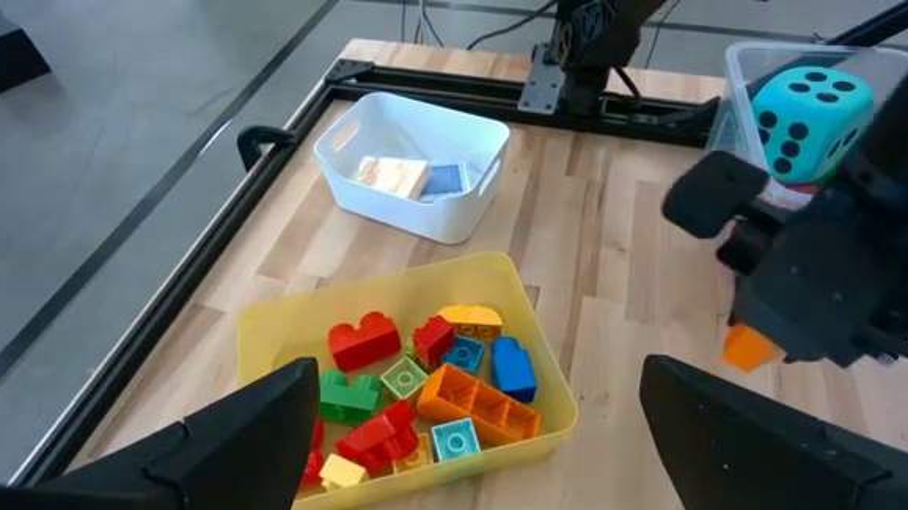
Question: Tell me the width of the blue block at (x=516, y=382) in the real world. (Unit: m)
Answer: 0.035 m

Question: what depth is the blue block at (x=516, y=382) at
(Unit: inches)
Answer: 17.1 in

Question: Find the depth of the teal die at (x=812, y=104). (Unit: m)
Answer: 0.448 m

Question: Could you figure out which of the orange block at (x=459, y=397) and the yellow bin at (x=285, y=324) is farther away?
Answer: The yellow bin

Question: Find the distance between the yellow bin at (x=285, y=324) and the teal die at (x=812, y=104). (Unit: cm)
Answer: 52.0 cm

